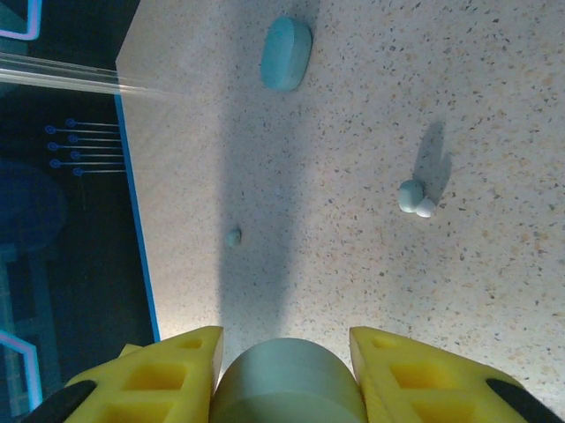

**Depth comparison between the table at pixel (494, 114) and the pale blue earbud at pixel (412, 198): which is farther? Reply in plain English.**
The pale blue earbud is more distant.

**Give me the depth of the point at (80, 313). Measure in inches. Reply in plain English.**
26.6 inches.

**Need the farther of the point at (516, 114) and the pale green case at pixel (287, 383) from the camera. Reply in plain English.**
It's the point at (516, 114).

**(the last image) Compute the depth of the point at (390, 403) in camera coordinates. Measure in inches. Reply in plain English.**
Roughly 2.4 inches.

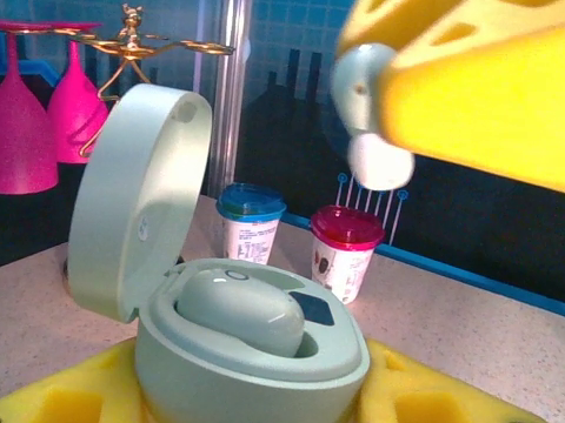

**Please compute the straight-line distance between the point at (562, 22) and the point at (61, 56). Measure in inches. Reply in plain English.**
Somewhere around 24.7 inches.

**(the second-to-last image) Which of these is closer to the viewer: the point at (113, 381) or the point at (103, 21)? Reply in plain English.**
It looks like the point at (113, 381) is nearer.

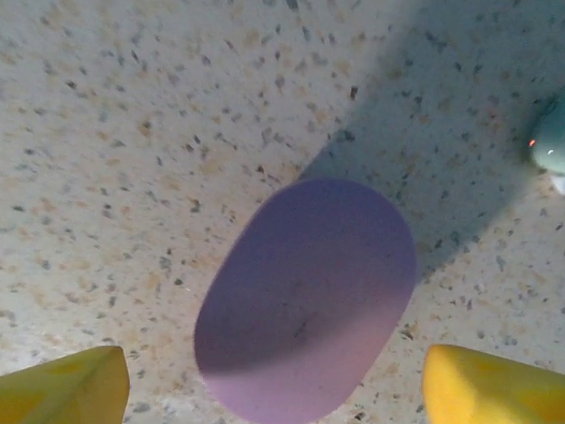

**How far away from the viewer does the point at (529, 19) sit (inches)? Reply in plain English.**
4.5 inches, roughly.

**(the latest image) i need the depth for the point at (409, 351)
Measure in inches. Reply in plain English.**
4.7 inches, roughly.

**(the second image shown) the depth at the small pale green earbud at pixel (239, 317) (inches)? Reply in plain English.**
Around 2.7 inches.

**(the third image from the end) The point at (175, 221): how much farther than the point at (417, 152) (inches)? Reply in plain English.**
Roughly 13.1 inches.

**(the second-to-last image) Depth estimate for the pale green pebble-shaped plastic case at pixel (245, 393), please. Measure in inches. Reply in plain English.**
About 2.3 inches from the camera.

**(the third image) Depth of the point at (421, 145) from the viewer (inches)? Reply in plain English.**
Around 4.6 inches.

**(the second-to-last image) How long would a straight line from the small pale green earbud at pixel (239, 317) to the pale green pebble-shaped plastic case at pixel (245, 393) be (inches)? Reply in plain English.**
roughly 0.5 inches

